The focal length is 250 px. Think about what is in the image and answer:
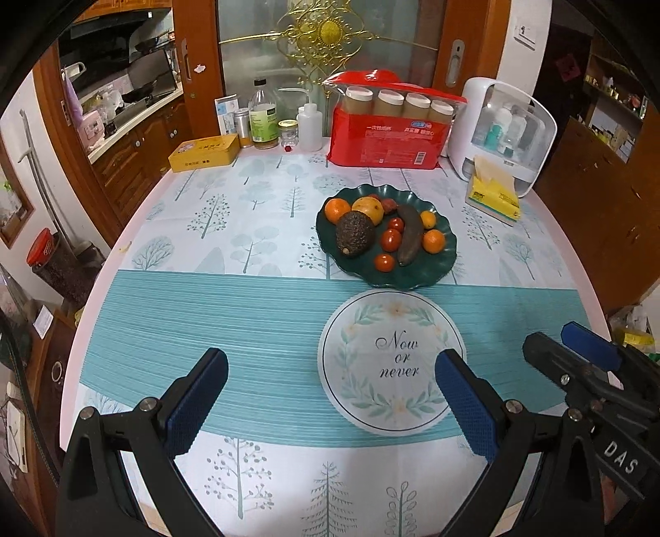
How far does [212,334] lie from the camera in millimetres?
312

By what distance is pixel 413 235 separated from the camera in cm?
38.2

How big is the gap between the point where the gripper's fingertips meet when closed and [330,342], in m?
0.19

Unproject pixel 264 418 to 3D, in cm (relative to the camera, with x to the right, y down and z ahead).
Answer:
(-7.4, 16.0, 25.7)

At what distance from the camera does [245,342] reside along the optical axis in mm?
310

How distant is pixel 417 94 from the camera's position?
41.6cm

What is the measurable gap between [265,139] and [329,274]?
17.63 inches

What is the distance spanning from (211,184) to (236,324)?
36.3 centimetres

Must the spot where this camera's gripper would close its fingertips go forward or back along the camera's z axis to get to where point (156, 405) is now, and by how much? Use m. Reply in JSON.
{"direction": "back", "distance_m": 0.067}

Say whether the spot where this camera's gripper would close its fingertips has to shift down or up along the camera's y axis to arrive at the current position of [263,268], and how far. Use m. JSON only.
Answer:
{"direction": "up", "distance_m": 0.052}

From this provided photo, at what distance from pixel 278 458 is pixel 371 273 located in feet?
0.92

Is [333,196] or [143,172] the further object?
[143,172]

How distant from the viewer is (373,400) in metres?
0.28

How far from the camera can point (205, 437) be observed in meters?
0.23

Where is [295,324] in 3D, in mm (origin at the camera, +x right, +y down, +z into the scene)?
(-43, 58, 329)

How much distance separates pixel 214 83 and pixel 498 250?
83.4 centimetres

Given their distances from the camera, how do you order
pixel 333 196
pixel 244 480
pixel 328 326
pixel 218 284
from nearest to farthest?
1. pixel 244 480
2. pixel 328 326
3. pixel 218 284
4. pixel 333 196

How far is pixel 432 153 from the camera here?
20.97 inches

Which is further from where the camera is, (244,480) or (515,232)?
(515,232)

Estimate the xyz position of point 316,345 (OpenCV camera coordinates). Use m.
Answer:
(-0.016, 0.082, 0.314)

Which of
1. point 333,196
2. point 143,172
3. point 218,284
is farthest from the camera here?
point 143,172

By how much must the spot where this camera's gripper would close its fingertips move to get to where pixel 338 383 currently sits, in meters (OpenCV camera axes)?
(0.012, 0.089, 0.156)

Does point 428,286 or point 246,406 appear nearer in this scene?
point 246,406

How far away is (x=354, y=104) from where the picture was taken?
1.355 ft

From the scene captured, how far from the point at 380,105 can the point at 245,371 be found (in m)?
0.54

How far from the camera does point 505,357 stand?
0.30 metres

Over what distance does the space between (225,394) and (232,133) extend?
67.4 cm
